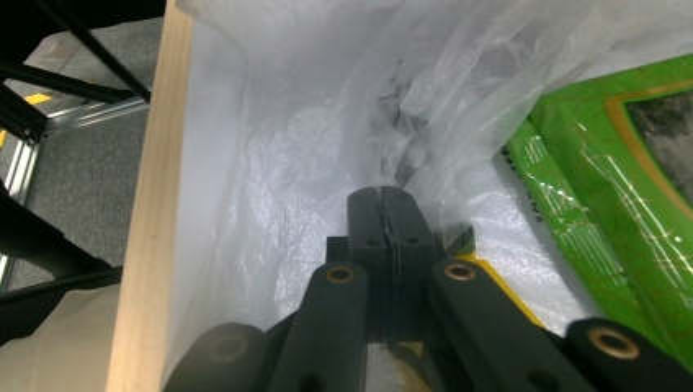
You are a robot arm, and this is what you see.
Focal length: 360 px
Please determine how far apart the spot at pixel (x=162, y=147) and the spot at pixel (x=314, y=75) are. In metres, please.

Somewhere around 0.081 metres.

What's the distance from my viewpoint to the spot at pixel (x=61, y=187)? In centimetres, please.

Looks like 100.8 centimetres.

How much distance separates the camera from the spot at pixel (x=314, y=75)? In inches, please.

It's 6.8 inches away.

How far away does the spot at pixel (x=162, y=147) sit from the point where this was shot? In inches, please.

Roughly 6.7 inches from the viewpoint.

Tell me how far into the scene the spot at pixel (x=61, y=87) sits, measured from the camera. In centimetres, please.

Looks like 99.5 centimetres.

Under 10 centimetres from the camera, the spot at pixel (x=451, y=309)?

Yes

